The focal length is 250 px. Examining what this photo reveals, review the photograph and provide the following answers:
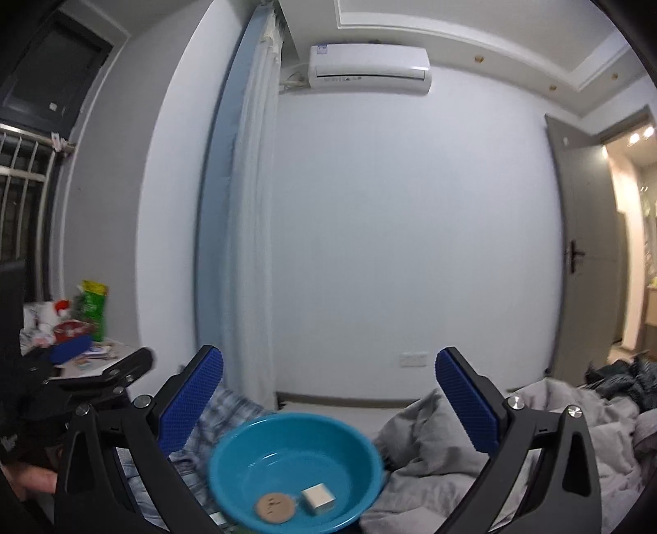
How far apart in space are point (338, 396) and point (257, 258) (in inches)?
40.22

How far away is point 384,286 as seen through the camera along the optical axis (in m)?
1.406

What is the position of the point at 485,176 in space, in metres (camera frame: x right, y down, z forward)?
(1.003, -0.620, 1.283)

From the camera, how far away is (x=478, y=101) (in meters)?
1.242

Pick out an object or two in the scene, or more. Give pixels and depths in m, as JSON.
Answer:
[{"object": "grey duvet", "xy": [443, 451], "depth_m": 0.307}]

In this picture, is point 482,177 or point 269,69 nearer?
point 269,69

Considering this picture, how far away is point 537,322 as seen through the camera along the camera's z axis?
1270 millimetres

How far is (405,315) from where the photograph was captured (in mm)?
1398

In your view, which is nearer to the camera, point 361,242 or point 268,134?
point 268,134

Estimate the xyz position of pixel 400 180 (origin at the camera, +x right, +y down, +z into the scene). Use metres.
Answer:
(0.426, -0.548, 1.362)

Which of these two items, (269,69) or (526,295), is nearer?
(269,69)

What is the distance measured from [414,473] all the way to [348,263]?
118.0 centimetres

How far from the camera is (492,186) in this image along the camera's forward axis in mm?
1280

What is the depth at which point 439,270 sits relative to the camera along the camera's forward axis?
1.359m

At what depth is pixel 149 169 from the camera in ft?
2.024

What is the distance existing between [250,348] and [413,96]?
1.763m

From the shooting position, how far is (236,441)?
0.448 metres

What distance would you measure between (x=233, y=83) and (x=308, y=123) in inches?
25.10
